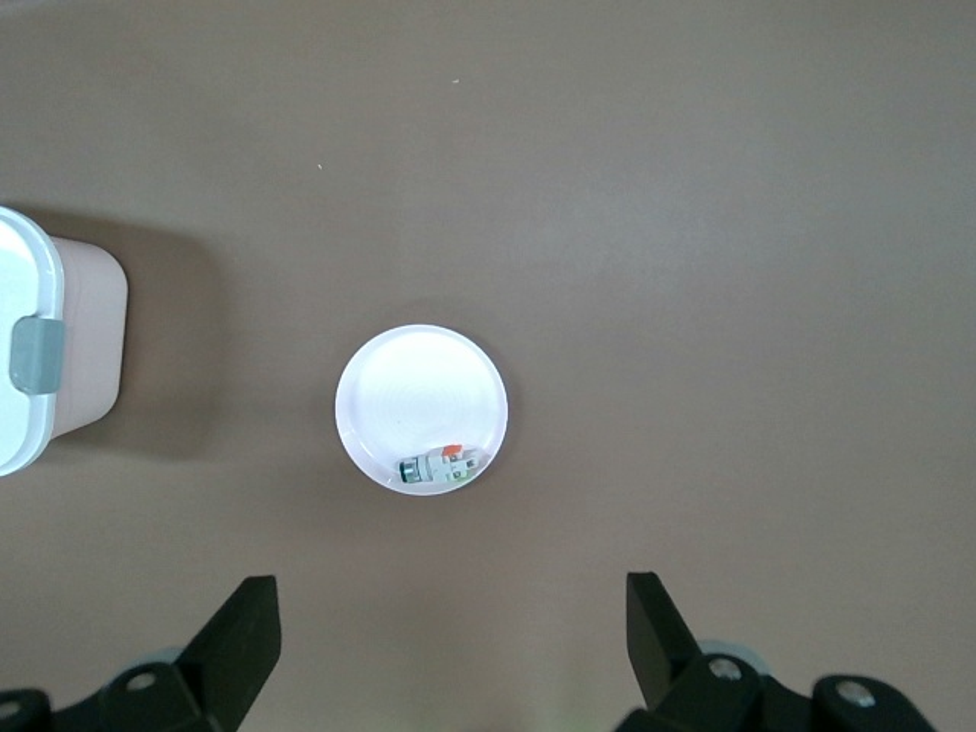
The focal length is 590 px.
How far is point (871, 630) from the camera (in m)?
0.658
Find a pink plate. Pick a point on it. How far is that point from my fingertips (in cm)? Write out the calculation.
Where the fingertips would meet: at (452, 583), depth ≈ 16.4 cm
Pink plate: at (420, 389), depth ≈ 63.7 cm
Forward = object depth − fingertip depth = 63.7 − 16.4 = 47.3 cm
Right of the fingertips ≈ -6.6 cm
Down from the fingertips ≈ -3.7 cm
Straight-line distance = √(forward² + right² + down²) = √(47.3² + (-6.6)² + (-3.7)²) = 47.9 cm
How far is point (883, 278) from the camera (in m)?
0.616
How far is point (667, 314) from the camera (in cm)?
62.8
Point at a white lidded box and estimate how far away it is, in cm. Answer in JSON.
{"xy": [31, 412], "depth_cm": 50.1}
